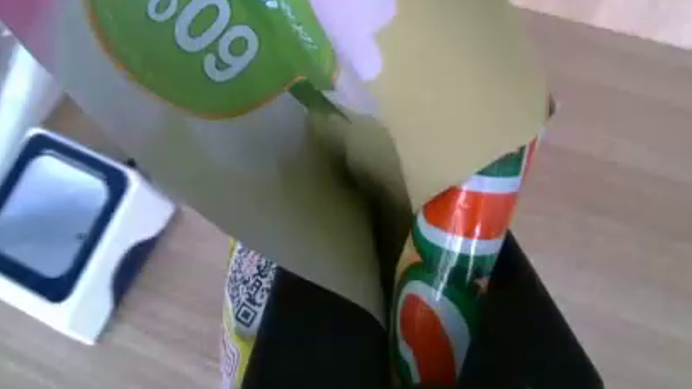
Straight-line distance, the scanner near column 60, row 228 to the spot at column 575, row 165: 36.1 cm.
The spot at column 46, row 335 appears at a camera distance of 36.7 cm.
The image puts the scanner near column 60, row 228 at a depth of 34.5 cm.
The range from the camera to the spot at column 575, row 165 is 42.0 cm.
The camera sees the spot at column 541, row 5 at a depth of 44.2 cm.
